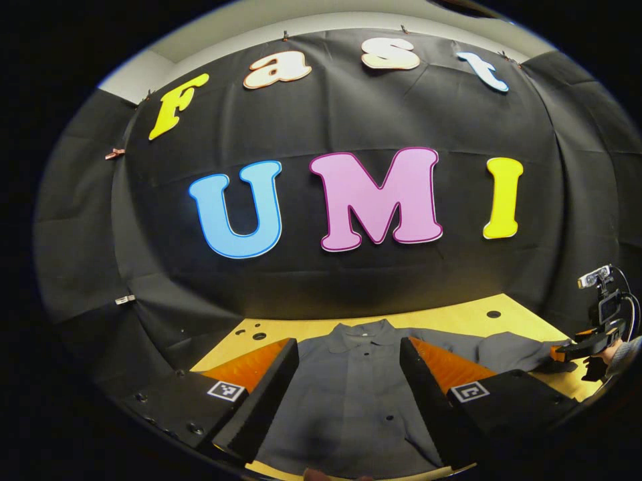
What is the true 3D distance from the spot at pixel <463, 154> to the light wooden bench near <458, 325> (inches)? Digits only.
24.5
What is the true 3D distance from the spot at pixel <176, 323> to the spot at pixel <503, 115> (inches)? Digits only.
62.4
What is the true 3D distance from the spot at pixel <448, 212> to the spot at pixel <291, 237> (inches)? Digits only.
19.0
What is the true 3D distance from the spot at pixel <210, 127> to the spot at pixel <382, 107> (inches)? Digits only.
22.1
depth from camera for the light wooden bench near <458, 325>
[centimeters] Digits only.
54.1
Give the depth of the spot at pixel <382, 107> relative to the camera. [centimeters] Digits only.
49.9
